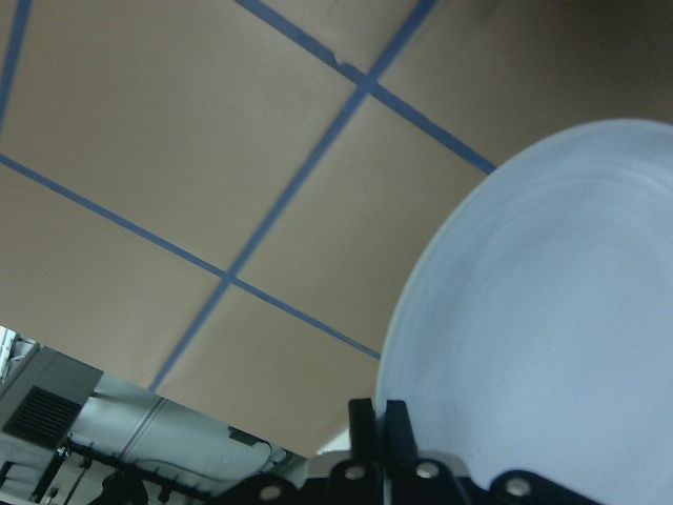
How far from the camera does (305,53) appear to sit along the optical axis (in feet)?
1.146

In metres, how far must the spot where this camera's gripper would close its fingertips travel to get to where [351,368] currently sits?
0.399

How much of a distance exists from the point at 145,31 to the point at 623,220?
0.326 m

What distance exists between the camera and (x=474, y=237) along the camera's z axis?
183mm

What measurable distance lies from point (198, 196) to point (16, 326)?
0.974 feet

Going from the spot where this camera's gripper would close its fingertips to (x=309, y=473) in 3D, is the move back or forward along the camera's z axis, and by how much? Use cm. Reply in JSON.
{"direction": "back", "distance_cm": 4.2}

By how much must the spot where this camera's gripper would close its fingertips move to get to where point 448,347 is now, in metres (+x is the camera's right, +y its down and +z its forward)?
(0.032, -0.019, 0.038)

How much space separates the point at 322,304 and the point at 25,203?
297 mm

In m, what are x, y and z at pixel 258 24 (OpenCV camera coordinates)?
(-0.058, -0.158, 0.338)

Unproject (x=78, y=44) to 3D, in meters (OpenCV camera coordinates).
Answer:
(-0.191, -0.151, 0.353)

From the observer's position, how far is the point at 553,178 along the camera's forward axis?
0.184 m

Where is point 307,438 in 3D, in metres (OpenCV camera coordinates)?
(-0.044, 0.242, 0.632)

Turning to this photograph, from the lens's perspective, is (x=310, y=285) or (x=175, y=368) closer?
(x=310, y=285)

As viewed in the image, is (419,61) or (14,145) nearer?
(419,61)

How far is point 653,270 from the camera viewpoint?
0.703 feet

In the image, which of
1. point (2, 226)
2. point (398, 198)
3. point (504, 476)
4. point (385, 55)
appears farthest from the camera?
point (2, 226)

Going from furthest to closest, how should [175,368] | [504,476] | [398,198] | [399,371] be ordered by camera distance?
[175,368] > [398,198] > [399,371] > [504,476]

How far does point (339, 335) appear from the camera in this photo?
53.0 cm

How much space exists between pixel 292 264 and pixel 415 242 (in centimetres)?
12.1

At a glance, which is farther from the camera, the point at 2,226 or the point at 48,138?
the point at 2,226

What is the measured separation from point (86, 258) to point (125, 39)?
23.3 centimetres

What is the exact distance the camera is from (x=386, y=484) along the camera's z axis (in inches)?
4.51

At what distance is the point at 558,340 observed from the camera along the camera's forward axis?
0.704 feet

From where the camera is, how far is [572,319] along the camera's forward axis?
0.214 meters

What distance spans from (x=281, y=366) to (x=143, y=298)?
169 mm

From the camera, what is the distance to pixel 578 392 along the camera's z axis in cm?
22.0

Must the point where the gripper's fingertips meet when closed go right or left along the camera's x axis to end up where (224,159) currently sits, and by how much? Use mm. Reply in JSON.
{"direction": "left", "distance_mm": 110}
